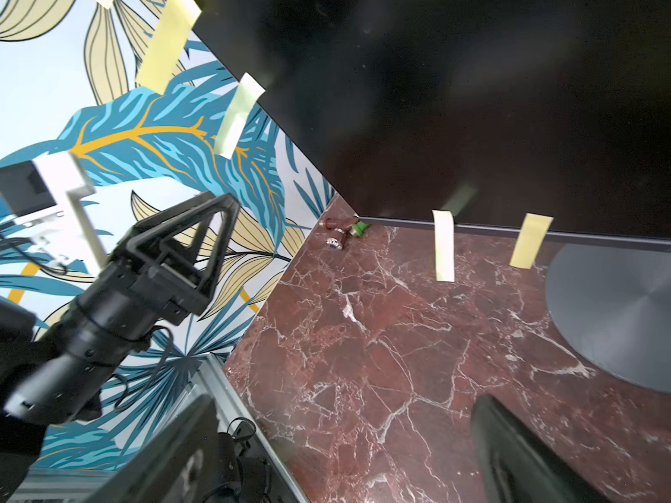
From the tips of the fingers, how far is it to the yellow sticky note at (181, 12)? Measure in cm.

25.5 centimetres.

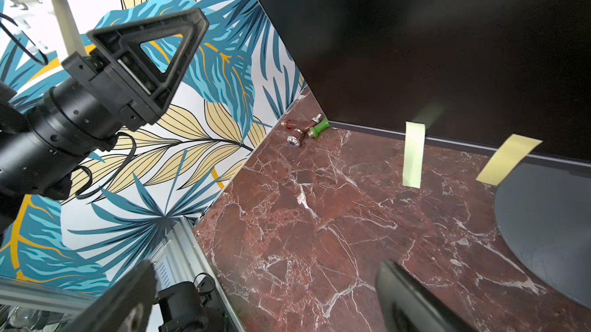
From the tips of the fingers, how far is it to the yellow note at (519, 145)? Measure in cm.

27.1 centimetres.

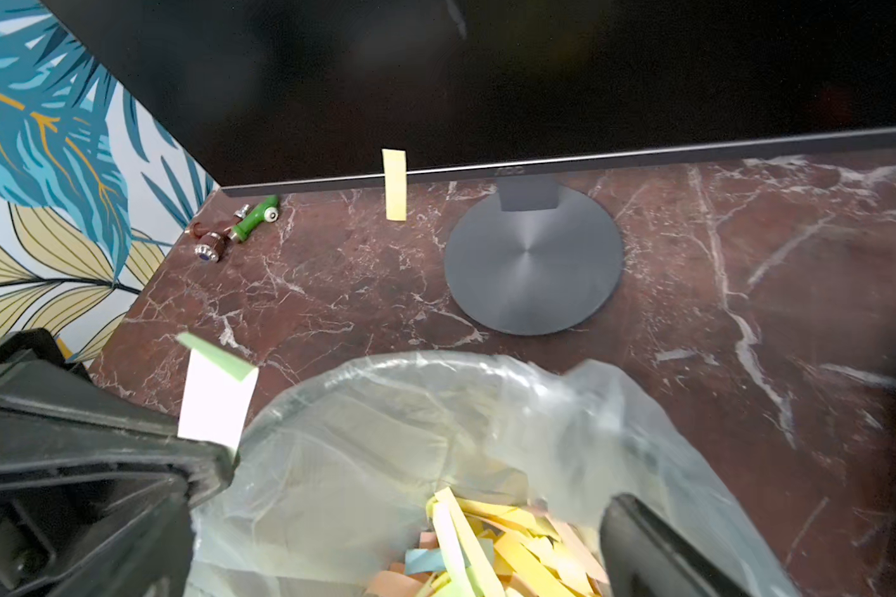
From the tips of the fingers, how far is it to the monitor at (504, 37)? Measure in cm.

25.6 centimetres.

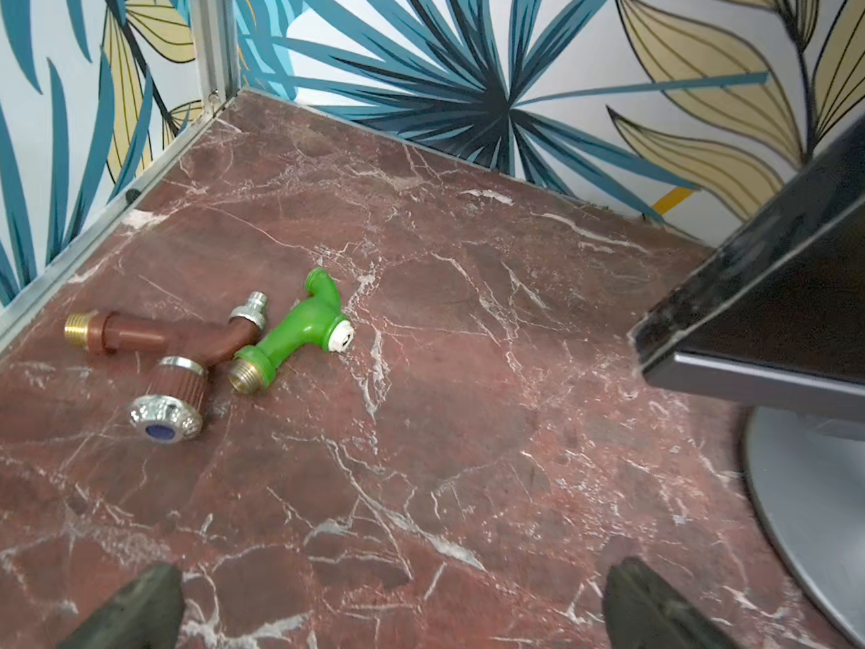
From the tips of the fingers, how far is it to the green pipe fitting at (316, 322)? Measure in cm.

21.6 centimetres.

